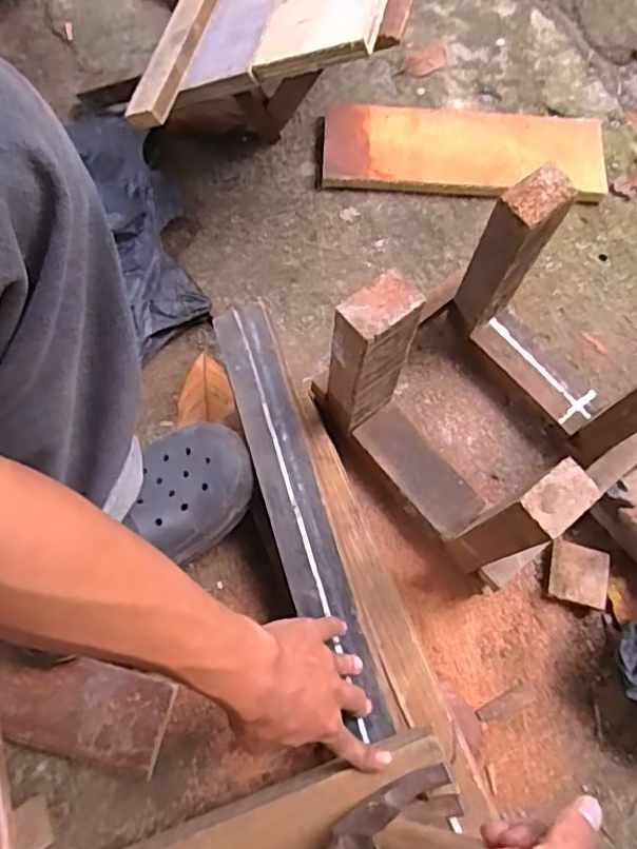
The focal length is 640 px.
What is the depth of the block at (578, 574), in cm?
66.1
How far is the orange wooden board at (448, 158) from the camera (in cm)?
81.0
